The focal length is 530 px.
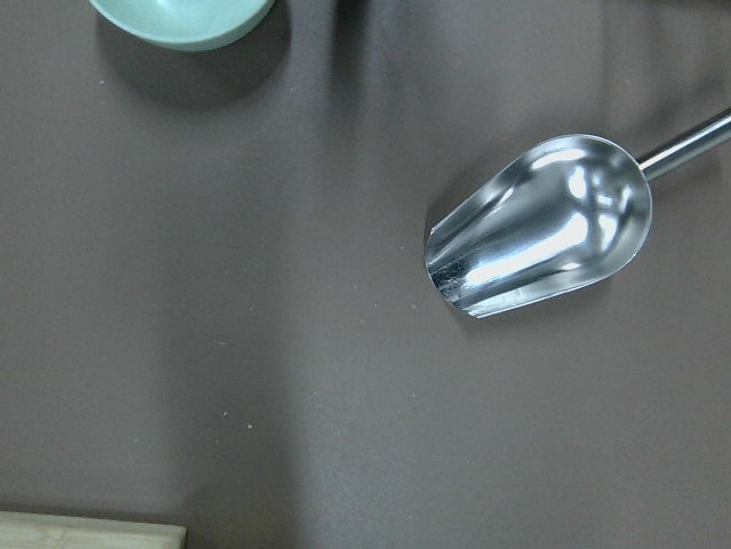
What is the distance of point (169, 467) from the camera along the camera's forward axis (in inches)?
14.61

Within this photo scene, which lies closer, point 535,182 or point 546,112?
point 535,182

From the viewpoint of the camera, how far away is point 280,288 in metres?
0.373

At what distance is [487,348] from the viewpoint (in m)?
0.379

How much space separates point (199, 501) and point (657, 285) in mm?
362

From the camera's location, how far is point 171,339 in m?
0.371

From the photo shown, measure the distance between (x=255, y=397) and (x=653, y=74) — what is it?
1.209ft

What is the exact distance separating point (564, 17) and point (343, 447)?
1.137ft

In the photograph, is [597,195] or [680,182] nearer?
[597,195]

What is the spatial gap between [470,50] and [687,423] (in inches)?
12.30

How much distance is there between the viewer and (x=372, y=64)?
0.375 metres

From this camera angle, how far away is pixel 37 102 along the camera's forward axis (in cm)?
36.7

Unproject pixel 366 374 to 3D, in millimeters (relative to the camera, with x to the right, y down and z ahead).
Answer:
(-1, 72, 376)

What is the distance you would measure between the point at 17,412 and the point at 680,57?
53.6 centimetres

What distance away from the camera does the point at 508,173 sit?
0.347m

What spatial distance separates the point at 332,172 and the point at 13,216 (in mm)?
225

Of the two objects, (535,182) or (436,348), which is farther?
(436,348)

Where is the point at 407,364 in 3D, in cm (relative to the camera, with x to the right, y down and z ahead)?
(2.9, 6.5, 37.7)

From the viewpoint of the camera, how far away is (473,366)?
0.378 m

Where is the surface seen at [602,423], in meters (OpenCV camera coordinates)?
(0.170, 0.109, 0.382)

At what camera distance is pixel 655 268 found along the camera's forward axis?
382mm
